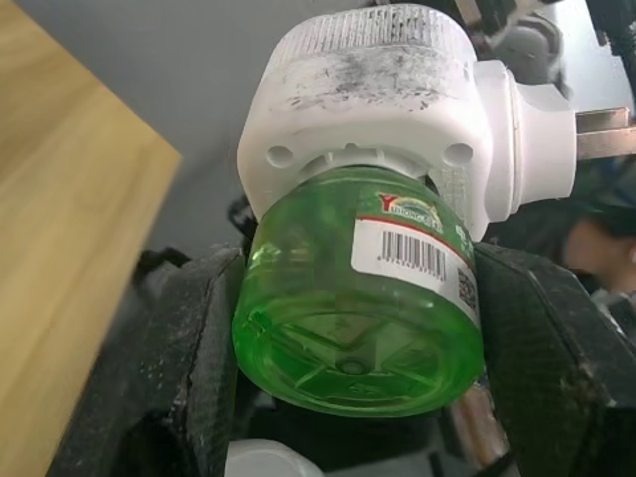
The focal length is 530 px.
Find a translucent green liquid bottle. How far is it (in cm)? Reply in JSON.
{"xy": [357, 318], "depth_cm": 7.7}
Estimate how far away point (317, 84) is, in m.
0.101
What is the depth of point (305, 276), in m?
0.077
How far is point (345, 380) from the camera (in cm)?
9.0
